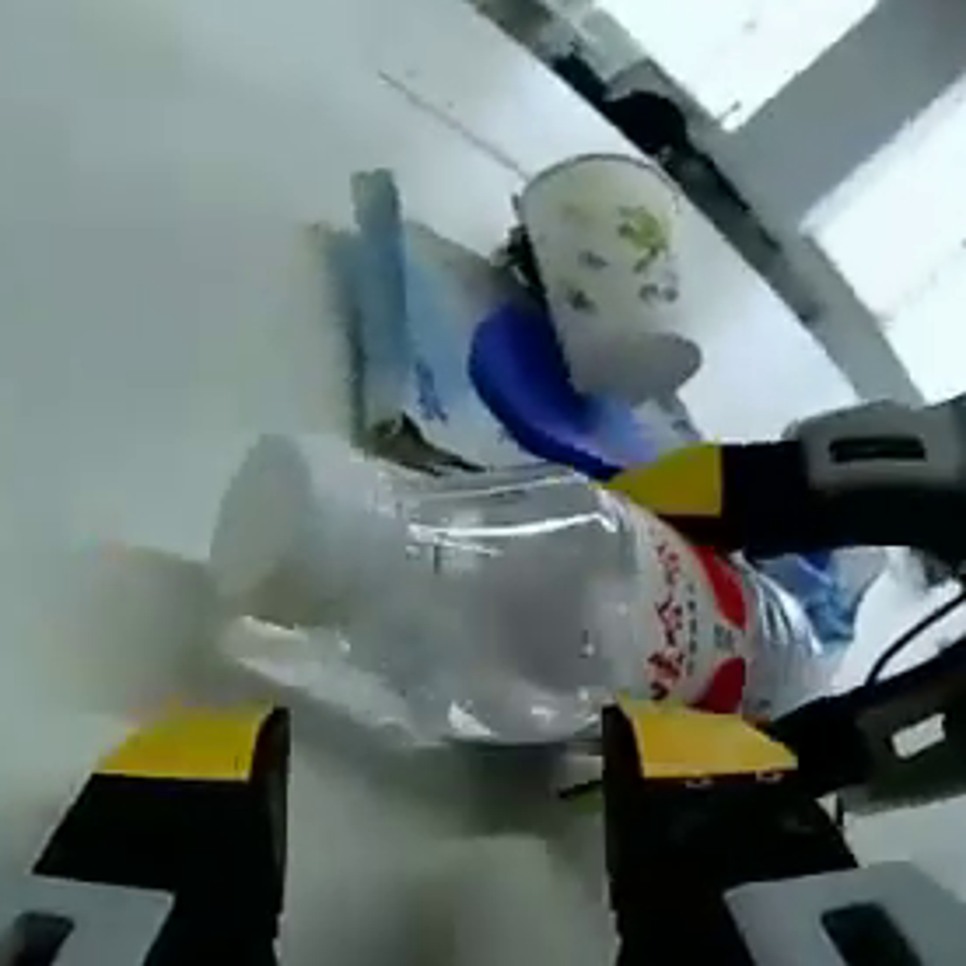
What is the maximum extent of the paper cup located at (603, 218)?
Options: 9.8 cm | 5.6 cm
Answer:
9.8 cm
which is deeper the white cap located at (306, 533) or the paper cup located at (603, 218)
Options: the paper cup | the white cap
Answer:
the paper cup
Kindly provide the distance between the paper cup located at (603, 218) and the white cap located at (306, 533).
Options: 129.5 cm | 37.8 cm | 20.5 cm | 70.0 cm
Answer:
20.5 cm
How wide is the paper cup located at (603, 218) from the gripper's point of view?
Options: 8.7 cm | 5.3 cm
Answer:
5.3 cm
